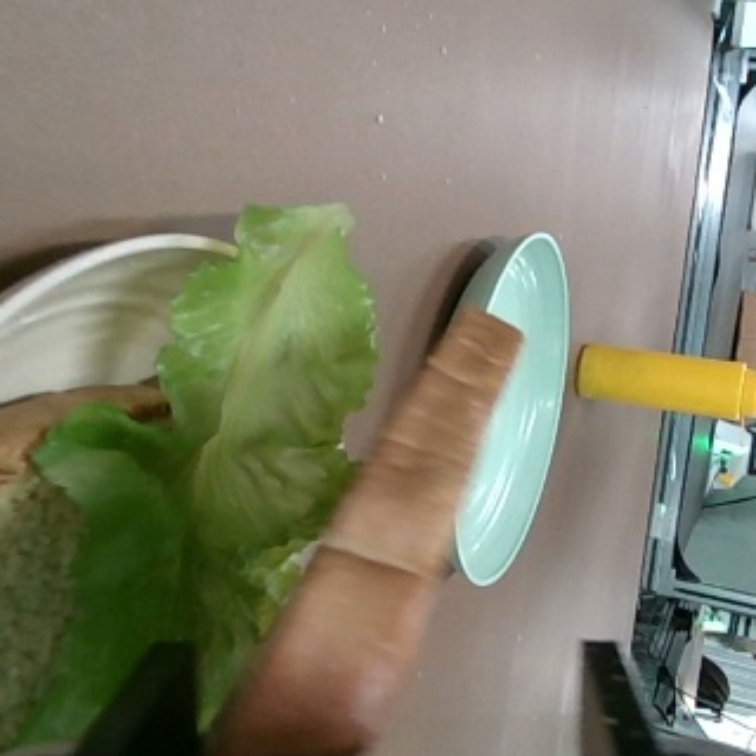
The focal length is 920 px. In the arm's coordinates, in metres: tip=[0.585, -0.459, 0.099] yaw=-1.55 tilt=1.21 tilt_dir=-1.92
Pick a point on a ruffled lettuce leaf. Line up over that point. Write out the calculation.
Ruffled lettuce leaf: pixel (242, 407)
Going straight down, the gripper lands at: (53, 579)
Error right in the picture ≈ 0.049 m
Error up in the picture ≈ 0.018 m
Picture right, in the arm's axes = (cos(yaw), sin(yaw)) = (cos(-1.55), sin(-1.55)) = (0.021, -1.000)
Picture up, in the arm's axes = (-sin(yaw), cos(yaw)) = (1.000, 0.021)
Move = error right × picture right + error up × picture up = 0.049 × (0.021, -1.000) + 0.018 × (1.000, 0.021) = (0.019, -0.049) m
Goal = tip + move = (0.585, -0.459) + (0.019, -0.049) = (0.604, -0.508) m
Length of the move = √(0.019² + (-0.049)²) = 0.053 m
Lined up before the move (within 0.02 m)? 0.053 ≥ 0.02, so no
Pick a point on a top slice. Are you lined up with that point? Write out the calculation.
Top slice: pixel (405, 513)
Going straight down, the gripper lands at: (53, 579)
Error right in the picture ≈ 0.010 m
Error up in the picture ≈ 0.029 m
Picture right, in the arm's axes = (cos(yaw), sin(yaw)) = (cos(-1.55), sin(-1.55)) = (0.021, -1.000)
Picture up, in the arm's axes = (-sin(yaw), cos(yaw)) = (1.000, 0.021)
Move = error right × picture right + error up × picture up = 0.010 × (0.021, -1.000) + 0.029 × (1.000, 0.021) = (0.029, -0.009) m
Goal = tip + move = (0.585, -0.459) + (0.029, -0.009) = (0.614, -0.468) m
Length of the move = √(0.029² + (-0.009)²) = 0.030 m
Lined up (within 0.02 m)? 0.030 ≥ 0.02, so no
